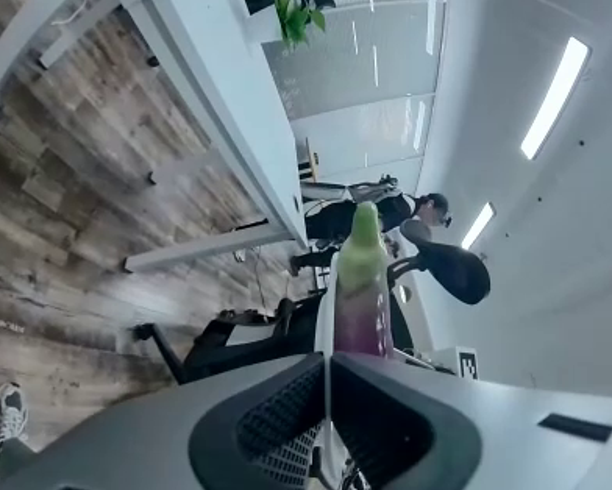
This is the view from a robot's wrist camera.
- Please tell me the depth of the eggplant @ column 361, row 286 as seen from the camera. Report lengths in cm.
- About 12.2 centimetres.
- Between pixel column 426, row 189 and pixel column 197, row 166, what's closest to the camera?
- Pixel column 197, row 166.
- How far does the camera sit from pixel column 384, row 384 in cm?
- About 7.4 centimetres.
- camera to pixel column 428, row 259 distance pls
Report lengths in cm.
- About 53.8 centimetres.
- Which one is deeper in the image, pixel column 492, row 234 or pixel column 441, row 311?
- Pixel column 441, row 311.
